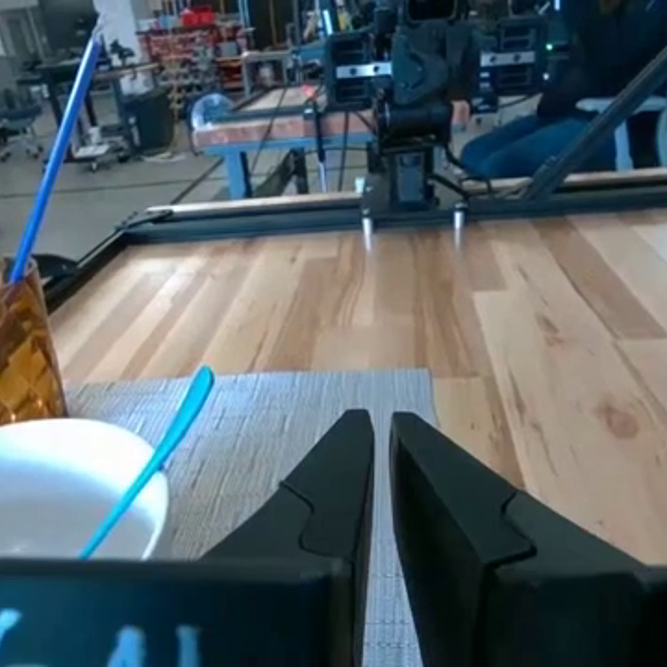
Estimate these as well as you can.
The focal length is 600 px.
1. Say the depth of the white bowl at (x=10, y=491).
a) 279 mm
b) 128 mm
a
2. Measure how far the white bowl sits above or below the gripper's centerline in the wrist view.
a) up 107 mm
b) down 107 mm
b
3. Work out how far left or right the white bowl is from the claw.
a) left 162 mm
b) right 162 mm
a
